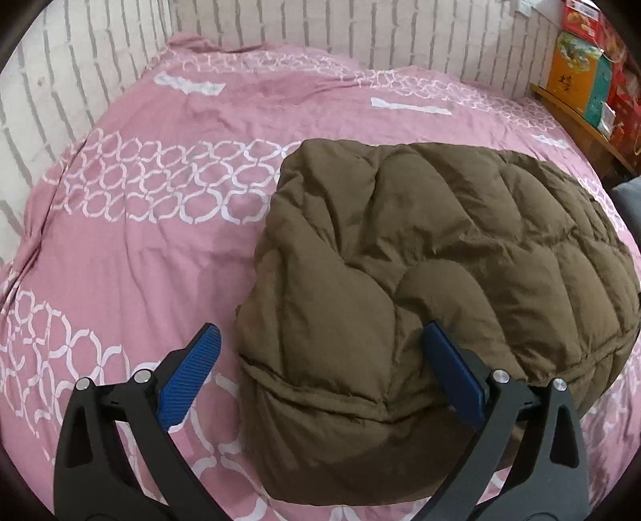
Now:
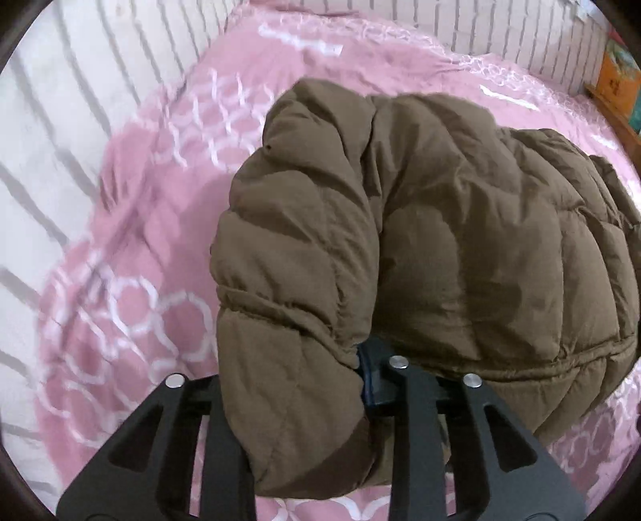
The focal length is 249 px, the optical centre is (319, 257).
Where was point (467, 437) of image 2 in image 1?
on the gripper
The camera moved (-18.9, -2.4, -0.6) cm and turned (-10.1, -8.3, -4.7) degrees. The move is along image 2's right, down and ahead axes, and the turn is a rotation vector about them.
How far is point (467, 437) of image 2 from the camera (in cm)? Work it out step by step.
Match in image 1: it moves with the camera, so can't triangulate
Depth by eye ≈ 4.5 cm
